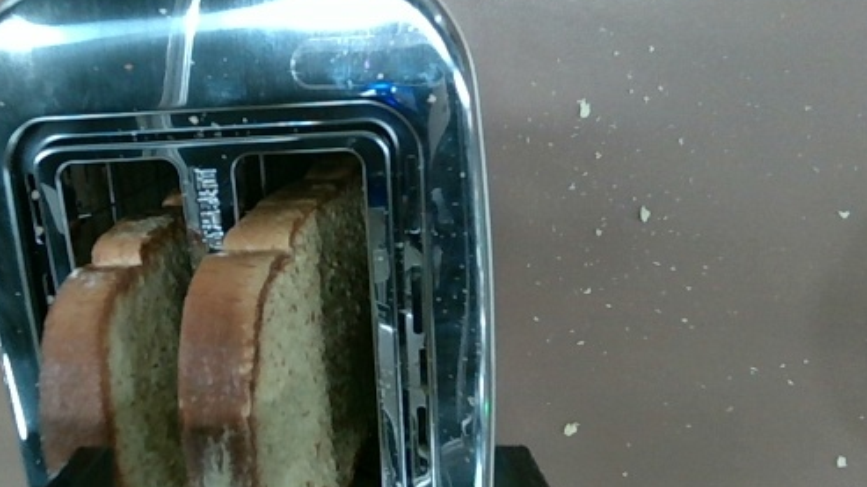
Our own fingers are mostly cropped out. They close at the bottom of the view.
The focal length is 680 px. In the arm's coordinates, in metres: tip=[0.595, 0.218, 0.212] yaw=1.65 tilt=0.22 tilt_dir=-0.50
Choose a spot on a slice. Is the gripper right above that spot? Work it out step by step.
Slice: at (108, 366)
Where the gripper would land: (323, 395)
Offset right in the image ≈ -0.048 m
Offset up in the image ≈ 0.023 m
Image right, in the arm's axes = (cos(yaw), sin(yaw)) = (cos(1.65), sin(1.65)) = (-0.079, 0.997)
Image up, in the arm's axes = (-sin(yaw), cos(yaw)) = (-0.997, -0.079)
Move = offset right × image right + offset up × image up = -0.048 × (-0.079, 0.997) + 0.023 × (-0.997, -0.079) = (-0.019, -0.050) m
New position = tip + move = (0.595, 0.218) + (-0.019, -0.050) = (0.576, 0.168) m
Distance to move = √((-0.019)² + (-0.050)²) = 0.053 m
Lined up (within 0.02 m)? 0.053 ≥ 0.02, so no
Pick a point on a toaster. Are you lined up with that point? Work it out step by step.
Toaster: at (183, 65)
Where the gripper would land: (323, 395)
Offset right in the image ≈ -0.036 m
Offset up in the image ≈ 0.092 m
Image right, in the arm's axes = (cos(yaw), sin(yaw)) = (cos(1.65), sin(1.65)) = (-0.079, 0.997)
Image up, in the arm's axes = (-sin(yaw), cos(yaw)) = (-0.997, -0.079)
Move = offset right × image right + offset up × image up = -0.036 × (-0.079, 0.997) + 0.092 × (-0.997, -0.079) = (-0.089, -0.043) m
New position = tip + move = (0.595, 0.218) + (-0.089, -0.043) = (0.506, 0.175) m
Distance to move = √((-0.089)² + (-0.043)²) = 0.099 m
Lined up (within 0.02 m)? 0.099 ≥ 0.02, so no
